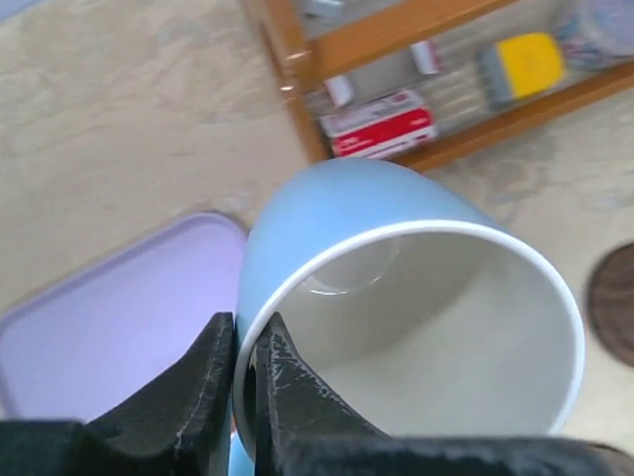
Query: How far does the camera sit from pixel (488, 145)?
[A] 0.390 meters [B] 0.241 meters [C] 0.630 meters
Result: [A]
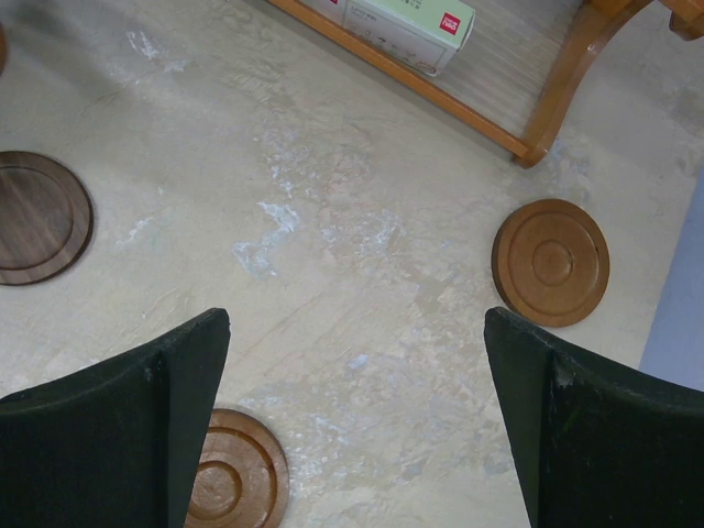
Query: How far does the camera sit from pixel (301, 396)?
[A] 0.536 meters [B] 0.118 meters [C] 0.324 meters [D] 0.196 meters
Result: [C]
